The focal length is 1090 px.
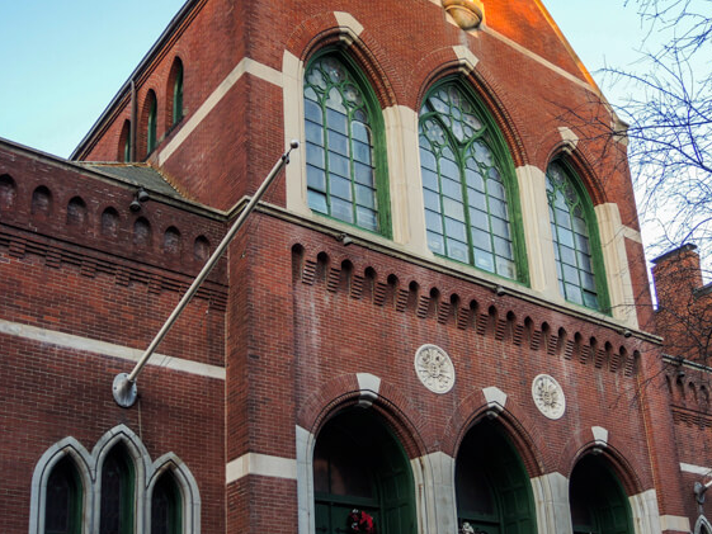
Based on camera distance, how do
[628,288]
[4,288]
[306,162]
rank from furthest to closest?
[628,288], [306,162], [4,288]

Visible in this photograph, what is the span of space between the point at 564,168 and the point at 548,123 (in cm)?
115

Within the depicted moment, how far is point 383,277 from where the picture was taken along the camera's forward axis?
17.0 meters

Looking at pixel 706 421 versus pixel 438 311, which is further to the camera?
pixel 706 421

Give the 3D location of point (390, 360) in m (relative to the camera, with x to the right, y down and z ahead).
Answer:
(0.52, 1.43, 16.65)

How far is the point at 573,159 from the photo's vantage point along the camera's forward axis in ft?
73.4

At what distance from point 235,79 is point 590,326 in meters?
8.01

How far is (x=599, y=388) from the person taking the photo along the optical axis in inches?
785

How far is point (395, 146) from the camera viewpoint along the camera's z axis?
61.3 ft

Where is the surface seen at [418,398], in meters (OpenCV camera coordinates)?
(0.96, 2.03, 16.76)

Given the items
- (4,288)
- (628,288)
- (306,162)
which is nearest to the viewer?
(4,288)

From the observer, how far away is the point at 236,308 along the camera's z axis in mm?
15443

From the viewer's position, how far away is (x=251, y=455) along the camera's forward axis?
1426 cm

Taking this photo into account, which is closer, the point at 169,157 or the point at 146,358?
the point at 146,358

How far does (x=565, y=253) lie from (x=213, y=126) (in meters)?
7.74

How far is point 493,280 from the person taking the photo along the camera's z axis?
18.6 meters

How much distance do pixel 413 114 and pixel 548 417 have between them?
576 centimetres

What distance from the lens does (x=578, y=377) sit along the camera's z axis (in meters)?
19.6

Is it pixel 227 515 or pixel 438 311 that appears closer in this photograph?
pixel 227 515

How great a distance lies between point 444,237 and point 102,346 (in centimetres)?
698

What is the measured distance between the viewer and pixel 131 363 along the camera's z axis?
14496mm

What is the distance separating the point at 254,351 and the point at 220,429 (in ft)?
3.83

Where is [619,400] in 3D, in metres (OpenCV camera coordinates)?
(4.89, 2.46, 20.21)
